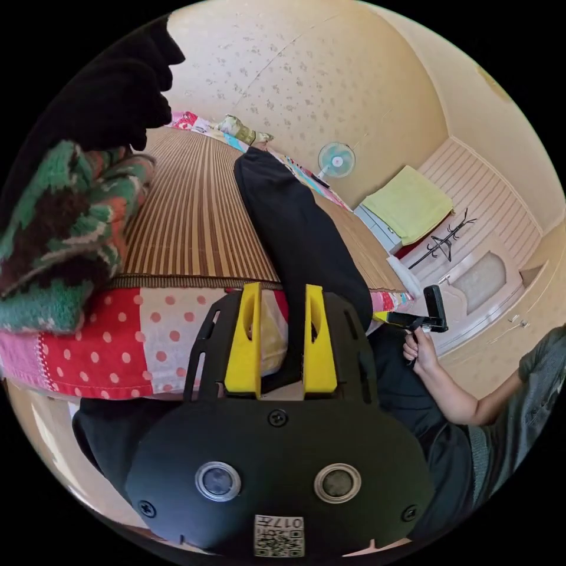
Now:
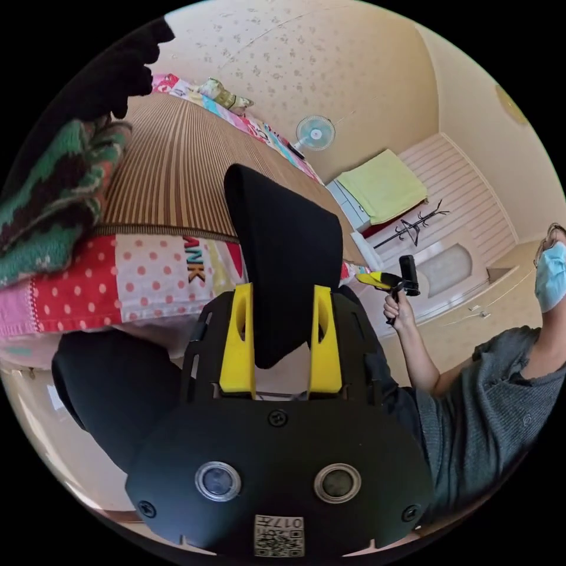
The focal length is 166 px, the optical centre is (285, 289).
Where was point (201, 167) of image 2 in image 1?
[235, 204]
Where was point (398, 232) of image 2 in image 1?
[430, 250]
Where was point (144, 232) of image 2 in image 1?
[176, 285]
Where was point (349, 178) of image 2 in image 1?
[375, 201]
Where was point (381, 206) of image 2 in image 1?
[410, 225]
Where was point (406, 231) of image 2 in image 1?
[438, 247]
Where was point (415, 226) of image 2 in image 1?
[447, 240]
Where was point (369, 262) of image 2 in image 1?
[408, 287]
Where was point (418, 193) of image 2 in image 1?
[444, 206]
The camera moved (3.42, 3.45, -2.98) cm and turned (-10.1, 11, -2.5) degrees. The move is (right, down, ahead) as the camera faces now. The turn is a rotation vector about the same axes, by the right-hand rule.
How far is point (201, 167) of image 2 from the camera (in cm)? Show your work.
Match in image 1: (235, 204)
Lens distortion: too large to triangulate
Depth by eye ≈ 26.3 cm
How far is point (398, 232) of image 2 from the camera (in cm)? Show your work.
Match in image 1: (430, 250)
Lens distortion: too large to triangulate
Depth by eye ≈ 186.1 cm
